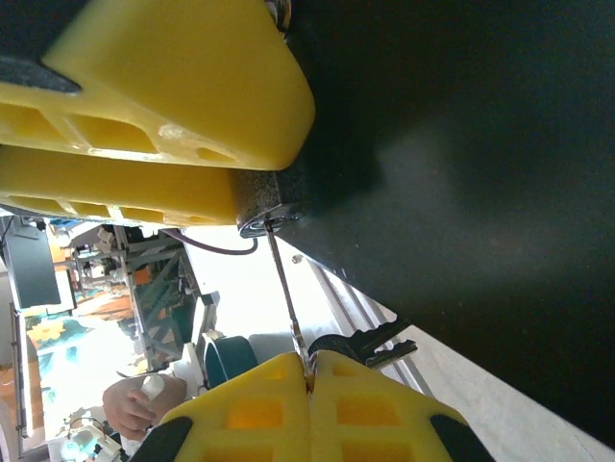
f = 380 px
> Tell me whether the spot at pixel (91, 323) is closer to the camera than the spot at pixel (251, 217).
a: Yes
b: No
b
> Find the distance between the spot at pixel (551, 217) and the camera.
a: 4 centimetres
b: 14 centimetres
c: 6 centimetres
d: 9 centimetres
a
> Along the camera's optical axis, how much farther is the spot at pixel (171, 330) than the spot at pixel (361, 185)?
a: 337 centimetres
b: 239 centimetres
a
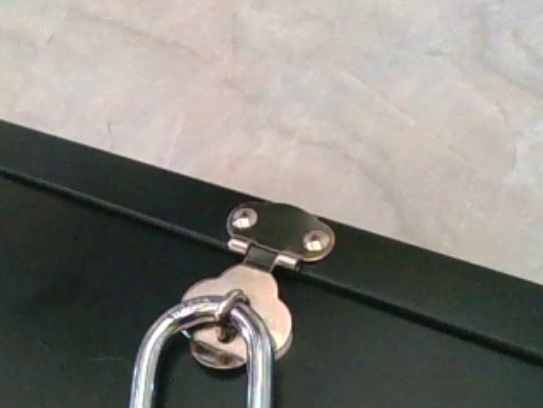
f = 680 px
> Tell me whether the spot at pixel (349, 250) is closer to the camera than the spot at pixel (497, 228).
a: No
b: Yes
b
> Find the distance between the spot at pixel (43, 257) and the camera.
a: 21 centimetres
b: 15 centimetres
b
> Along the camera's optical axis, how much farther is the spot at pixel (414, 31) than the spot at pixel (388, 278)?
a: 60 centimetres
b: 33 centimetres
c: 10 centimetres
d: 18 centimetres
b
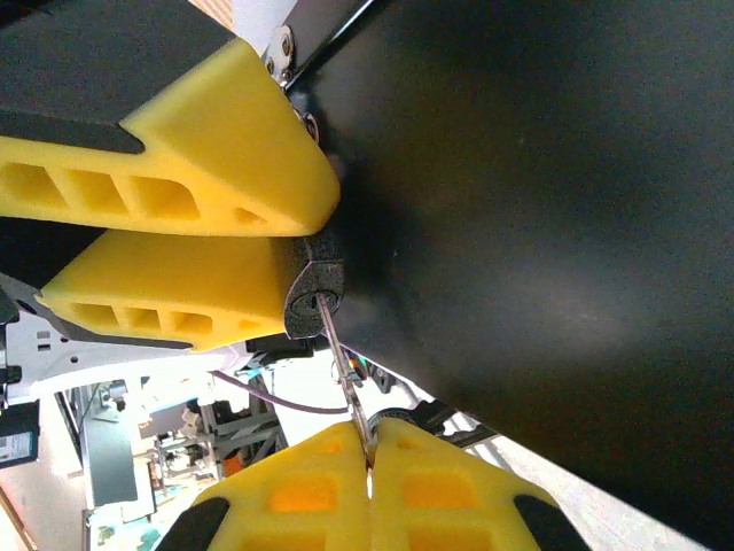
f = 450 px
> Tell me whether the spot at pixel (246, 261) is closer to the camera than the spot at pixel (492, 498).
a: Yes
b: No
b
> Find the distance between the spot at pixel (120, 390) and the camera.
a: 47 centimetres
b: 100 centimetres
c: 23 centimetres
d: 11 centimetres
b
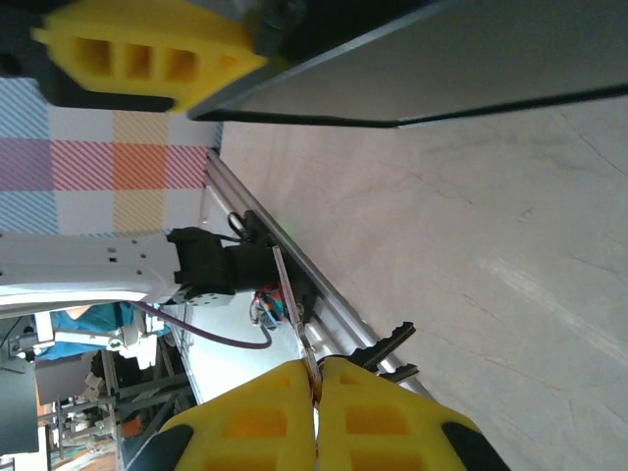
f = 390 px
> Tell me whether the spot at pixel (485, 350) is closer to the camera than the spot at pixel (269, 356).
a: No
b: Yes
b
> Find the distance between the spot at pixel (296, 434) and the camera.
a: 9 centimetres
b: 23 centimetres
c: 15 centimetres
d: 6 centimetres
d
